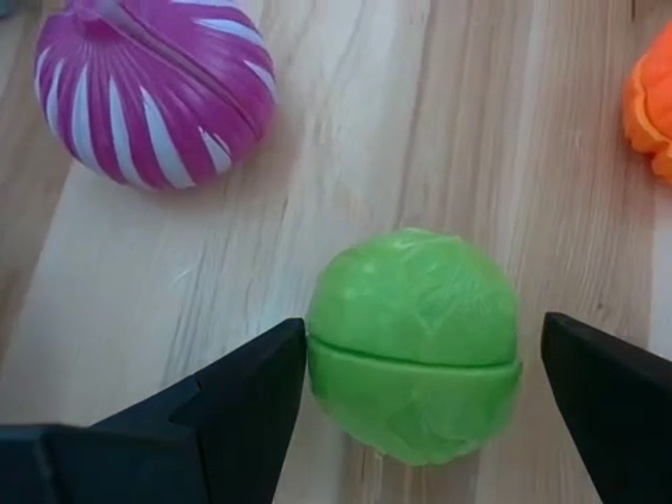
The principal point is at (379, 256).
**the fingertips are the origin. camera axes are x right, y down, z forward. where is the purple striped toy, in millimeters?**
[-57, -55, -14]

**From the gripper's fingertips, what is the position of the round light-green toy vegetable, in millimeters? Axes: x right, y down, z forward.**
[-4, -2, -21]

